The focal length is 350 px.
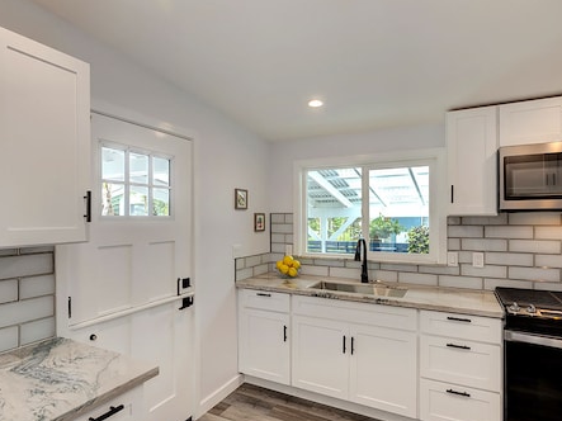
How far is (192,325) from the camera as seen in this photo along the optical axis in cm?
246

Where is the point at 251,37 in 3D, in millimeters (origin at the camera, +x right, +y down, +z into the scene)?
(-147, -825, 1710)

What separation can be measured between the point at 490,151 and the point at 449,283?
1.06 metres

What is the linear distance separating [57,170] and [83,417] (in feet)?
2.85

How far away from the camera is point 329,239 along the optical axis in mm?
3418

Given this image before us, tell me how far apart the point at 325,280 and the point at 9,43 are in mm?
2709

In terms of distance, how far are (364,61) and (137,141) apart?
1.34 m

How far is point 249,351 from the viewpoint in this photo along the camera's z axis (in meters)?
2.95

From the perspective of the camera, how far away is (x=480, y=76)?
7.03ft

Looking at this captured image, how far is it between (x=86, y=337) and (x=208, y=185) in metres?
1.32

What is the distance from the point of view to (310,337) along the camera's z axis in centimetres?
273

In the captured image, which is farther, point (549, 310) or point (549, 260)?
point (549, 260)

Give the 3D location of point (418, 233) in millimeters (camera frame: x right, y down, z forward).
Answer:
(1141, 204, 3064)

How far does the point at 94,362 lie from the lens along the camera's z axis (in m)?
1.32

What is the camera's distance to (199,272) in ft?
8.21

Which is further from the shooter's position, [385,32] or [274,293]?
[274,293]

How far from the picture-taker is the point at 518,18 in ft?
5.17

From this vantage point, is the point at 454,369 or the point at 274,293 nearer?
the point at 454,369

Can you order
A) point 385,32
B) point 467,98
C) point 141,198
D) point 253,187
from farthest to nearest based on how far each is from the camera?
point 253,187 → point 467,98 → point 141,198 → point 385,32

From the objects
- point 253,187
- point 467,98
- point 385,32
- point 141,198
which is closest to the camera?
point 385,32

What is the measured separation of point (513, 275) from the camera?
8.89 ft

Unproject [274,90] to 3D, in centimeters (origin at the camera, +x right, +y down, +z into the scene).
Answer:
(-5, -78, 235)

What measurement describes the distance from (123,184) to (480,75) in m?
2.12
